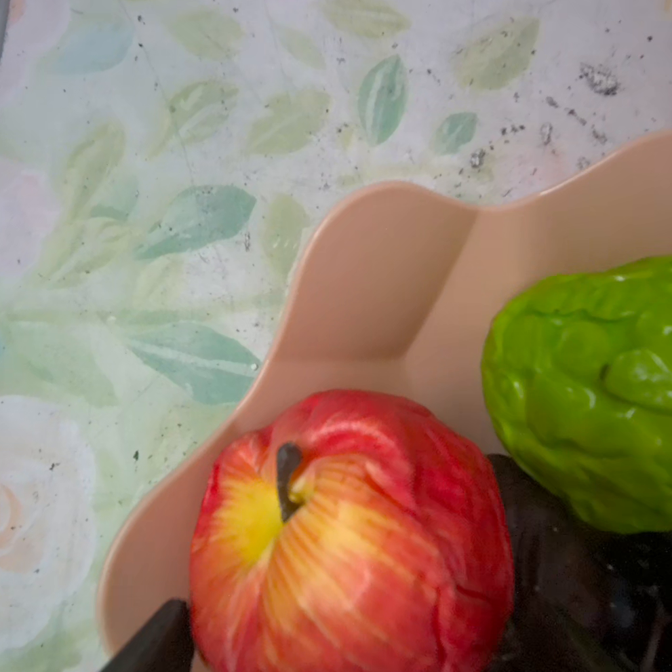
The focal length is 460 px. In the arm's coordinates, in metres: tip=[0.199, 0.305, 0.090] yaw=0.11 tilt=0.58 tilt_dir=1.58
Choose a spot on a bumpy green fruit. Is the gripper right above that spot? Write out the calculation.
Bumpy green fruit: pixel (641, 365)
Going straight down, the gripper lands at: (354, 626)
Error right in the picture ≈ 0.061 m
Error up in the picture ≈ 0.050 m
Picture right, in the arm's axes = (cos(yaw), sin(yaw)) = (cos(0.11), sin(0.11)) = (0.994, 0.110)
Picture up, in the arm's axes = (-sin(yaw), cos(yaw)) = (-0.110, 0.994)
Move = error right · picture right + error up · picture up = 0.061 · (0.994, 0.110) + 0.050 · (-0.110, 0.994) = (0.055, 0.056) m
Goal = tip + move = (0.199, 0.305) + (0.055, 0.056) = (0.254, 0.361) m
Distance to move = √(0.055² + 0.056²) = 0.078 m
Lined up (within 0.02 m)? 0.078 ≥ 0.02, so no
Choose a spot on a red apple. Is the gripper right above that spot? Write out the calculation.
Red apple: pixel (352, 551)
Going straight down, the gripper lands at: (354, 626)
Error right in the picture ≈ -0.002 m
Error up in the picture ≈ 0.018 m
Picture right, in the arm's axes = (cos(yaw), sin(yaw)) = (cos(0.11), sin(0.11)) = (0.994, 0.110)
Picture up, in the arm's axes = (-sin(yaw), cos(yaw)) = (-0.110, 0.994)
Move = error right · picture right + error up · picture up = -0.002 · (0.994, 0.110) + 0.018 · (-0.110, 0.994) = (-0.004, 0.018) m
Goal = tip + move = (0.199, 0.305) + (-0.004, 0.018) = (0.195, 0.323) m
Distance to move = √((-0.004)² + 0.018²) = 0.018 m
Lined up (within 0.02 m)? 0.018 < 0.02, so yes
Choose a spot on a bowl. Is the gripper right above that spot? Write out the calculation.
Bowl: pixel (415, 263)
Going straight down, the gripper lands at: (354, 626)
Error right in the picture ≈ 0.019 m
Error up in the picture ≈ 0.080 m
Picture right, in the arm's axes = (cos(yaw), sin(yaw)) = (cos(0.11), sin(0.11)) = (0.994, 0.110)
Picture up, in the arm's axes = (-sin(yaw), cos(yaw)) = (-0.110, 0.994)
Move = error right · picture right + error up · picture up = 0.019 · (0.994, 0.110) + 0.080 · (-0.110, 0.994) = (0.010, 0.082) m
Goal = tip + move = (0.199, 0.305) + (0.010, 0.082) = (0.209, 0.387) m
Distance to move = √(0.010² + 0.082²) = 0.083 m
Lined up (within 0.02 m)? 0.083 ≥ 0.02, so no
